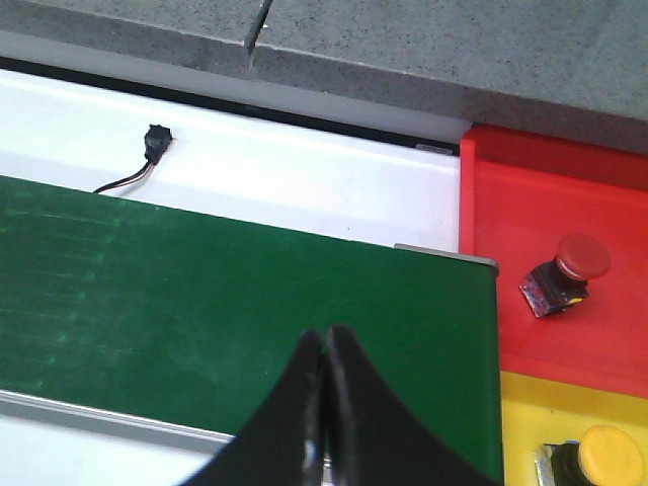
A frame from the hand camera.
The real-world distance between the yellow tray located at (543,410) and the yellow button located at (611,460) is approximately 88 mm.
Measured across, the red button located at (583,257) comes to 38 mm.
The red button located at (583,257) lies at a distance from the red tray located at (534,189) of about 150 mm.
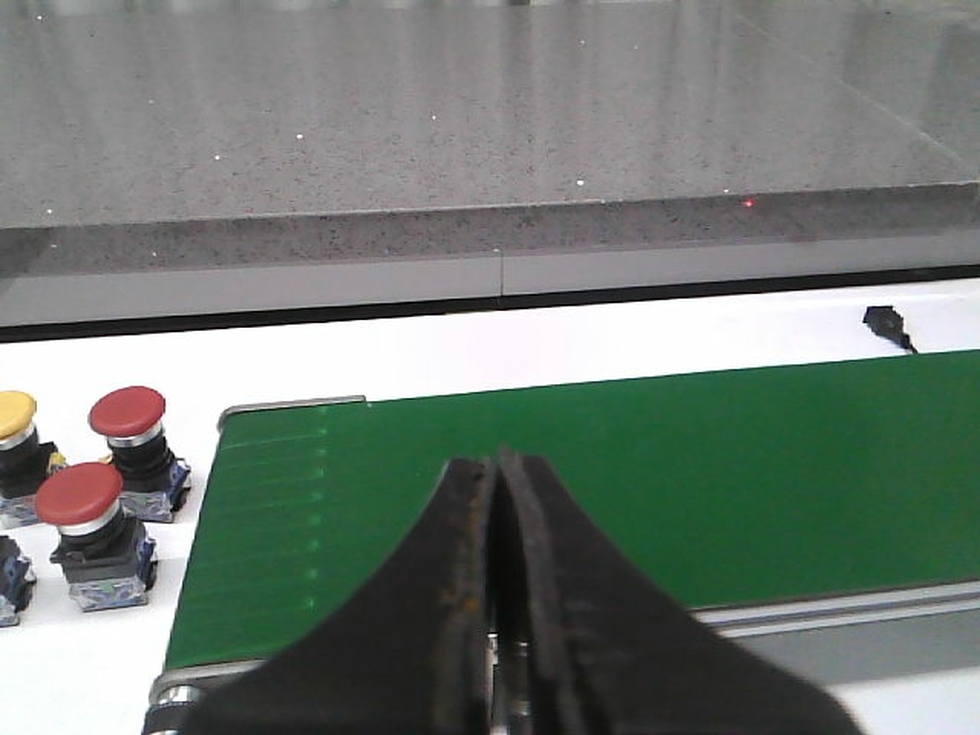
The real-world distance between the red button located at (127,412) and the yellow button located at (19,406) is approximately 62 mm.
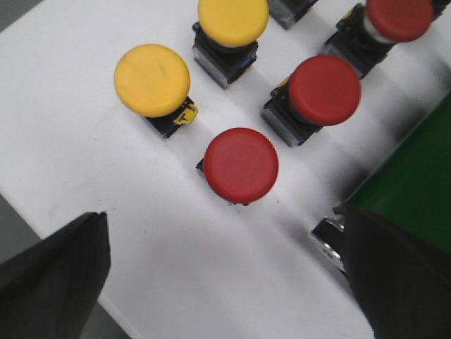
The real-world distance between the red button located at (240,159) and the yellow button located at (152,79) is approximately 60 mm.
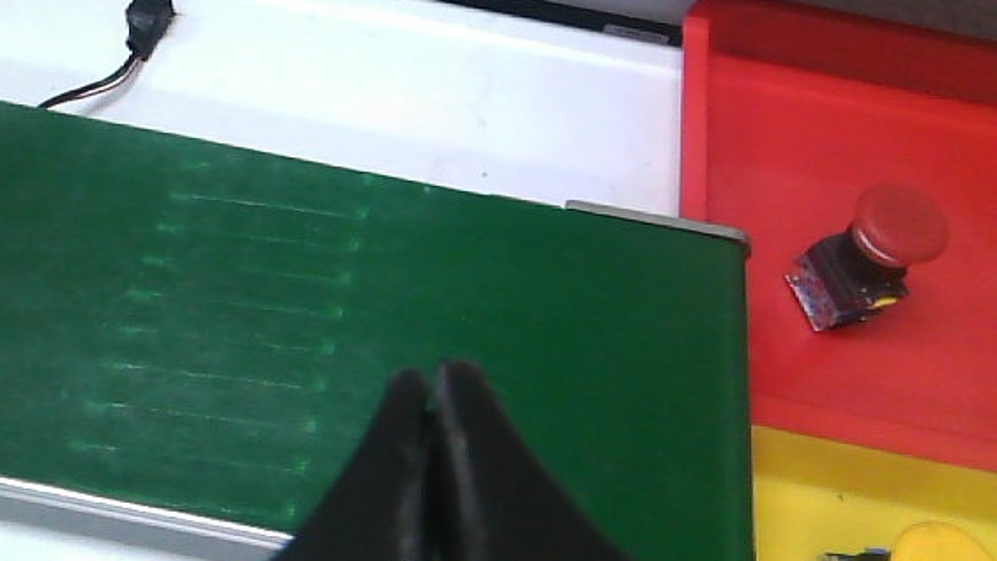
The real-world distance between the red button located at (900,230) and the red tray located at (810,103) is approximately 154 mm.
